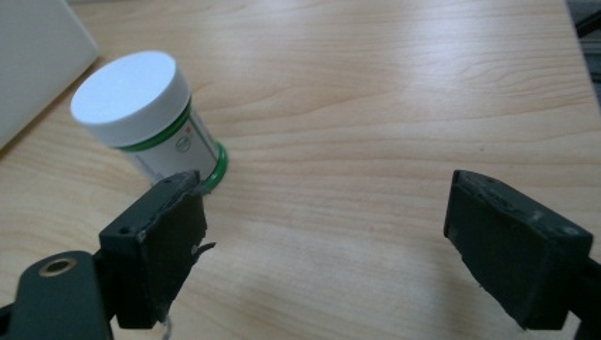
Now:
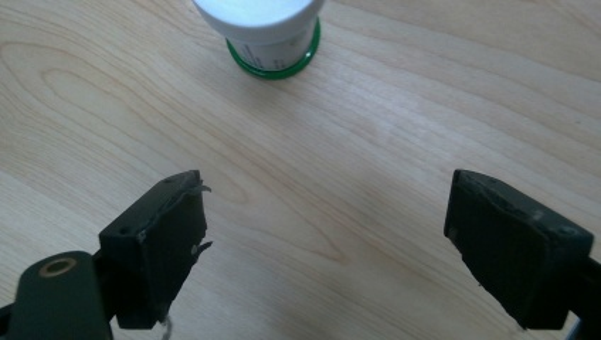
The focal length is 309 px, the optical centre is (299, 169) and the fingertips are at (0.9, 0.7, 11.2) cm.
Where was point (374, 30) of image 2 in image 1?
[270, 143]
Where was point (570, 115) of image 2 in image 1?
[470, 146]
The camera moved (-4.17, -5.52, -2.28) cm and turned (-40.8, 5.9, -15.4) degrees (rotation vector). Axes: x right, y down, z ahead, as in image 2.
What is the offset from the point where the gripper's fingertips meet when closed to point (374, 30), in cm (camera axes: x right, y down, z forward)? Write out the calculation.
Match in image 1: (270, 143)
Lens distortion: small
Without the rotation = (270, 143) rotated by (40.8, -5.9, 15.4) degrees = (268, -165)
Shift in y = -165 - 30 = -195 px
Pixels from centre = -165 - 169 = -334 px
Depth = (focal length · move down - pixels from centre · move ahead) / shift = (309 · (-5.52) - (-334) · (-2.28)) / (-195) = (-1705.68 - 761.52) / (-195) = -2467.2 / (-195) = 12.7 cm
Right of the camera = (x - centre x) · depth / focal length = (374 - 299) · 12.7 / 309 = 3.1 cm
Down from the camera = (y - centre y) · depth / focal length = (30 - 169) · 12.7 / 309 = -5.7 cm
Offset = (right, down, depth) - fingertips = (3.1, -5.7, 12.7) - (0.9, 0.7, 11.2) = (2.2, -6.4, 1.5) cm
Would closing now pinch that exact spot? no
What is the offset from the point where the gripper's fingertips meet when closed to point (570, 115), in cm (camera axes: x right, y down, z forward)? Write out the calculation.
Match in image 1: (470, 146)
Lens distortion: small
Without the rotation = (470, 146) rotated by (40.8, -5.9, 15.4) degrees = (509, -59)
Shift in y = -59 - 115 = -174 px
Pixels from centre = -59 - 169 = -228 px
Depth = (focal length · move down - pixels from centre · move ahead) / shift = (309 · (-5.52) - (-228) · (-2.28)) / (-174) = (-1705.68 - 519.84) / (-174) = -2225.52 / (-174) = 12.8 cm
Right of the camera = (x - centre x) · depth / focal length = (570 - 299) · 12.8 / 309 = 11.2 cm
Down from the camera = (y - centre y) · depth / focal length = (115 - 169) · 12.8 / 309 = -2.2 cm
Offset = (right, down, depth) - fingertips = (11.2, -2.2, 12.8) - (0.9, 0.7, 11.2) = (10.3, -2.9, 1.6) cm
Would closing now pinch that exact spot? no
